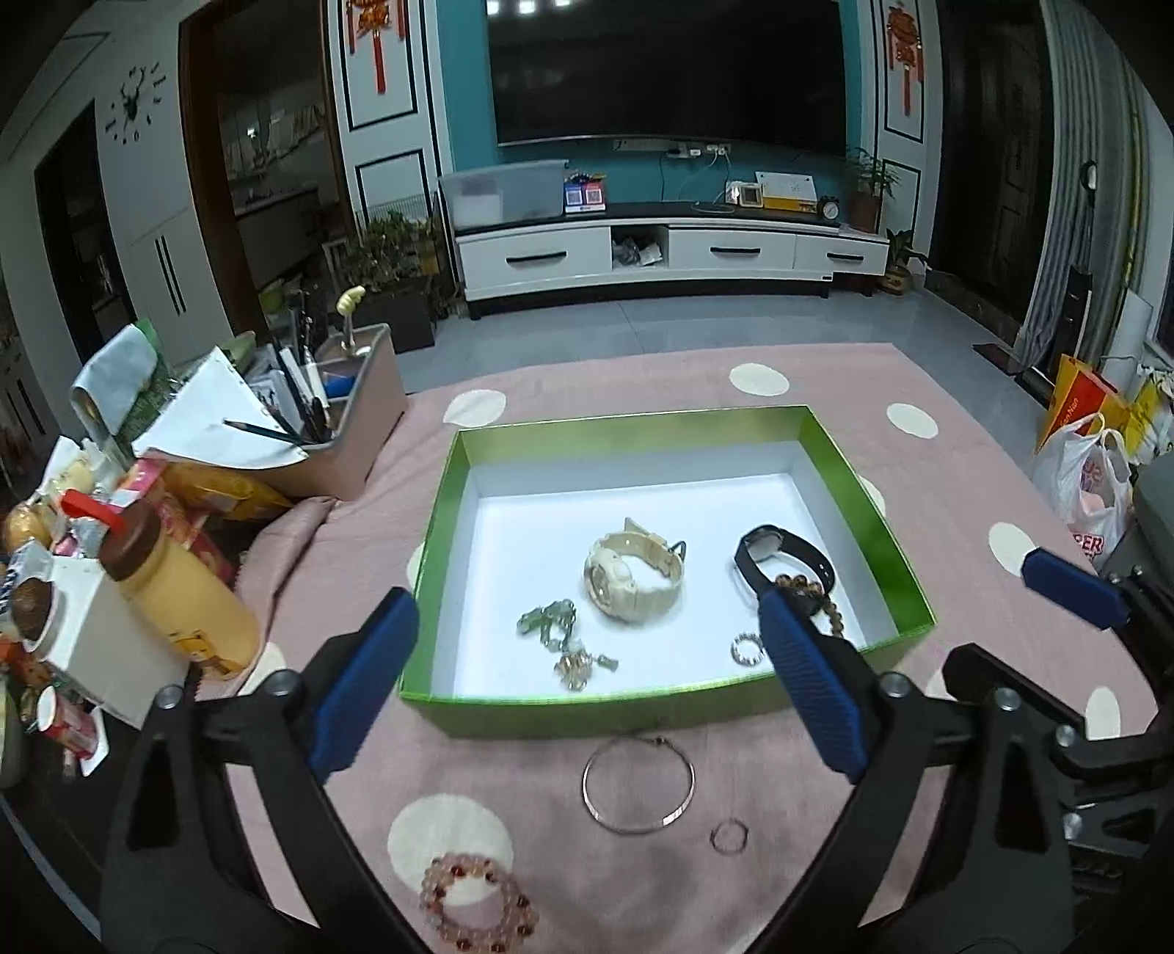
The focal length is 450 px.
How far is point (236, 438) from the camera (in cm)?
28.6
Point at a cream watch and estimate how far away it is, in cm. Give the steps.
Position in the image: (613, 591)
Opposite edges: (588, 554), (678, 592)
Apparent size = √((678 - 588)² + (592 - 554)²) = 98 px
Actual size ≈ 6.0 cm
Depth = focal length × actual size / apparent size = 450 × 6.0 / 98 = 27.6 cm
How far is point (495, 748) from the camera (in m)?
0.219
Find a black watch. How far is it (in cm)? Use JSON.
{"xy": [764, 541], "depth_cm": 29.0}
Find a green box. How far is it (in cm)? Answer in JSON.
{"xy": [536, 459], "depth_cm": 34.5}
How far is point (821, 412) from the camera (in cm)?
44.0
